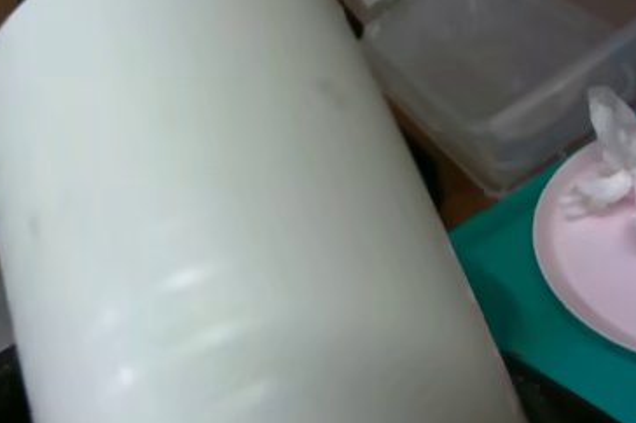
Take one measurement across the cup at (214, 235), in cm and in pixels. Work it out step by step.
True size: about 6.1 cm
Edge pixels: (4, 278), (426, 192)
Apparent size = sqrt((426 - 4)^2 + (278 - 192)^2) = 431 px
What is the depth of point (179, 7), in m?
0.078
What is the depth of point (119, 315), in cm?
6.4
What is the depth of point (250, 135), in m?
0.070
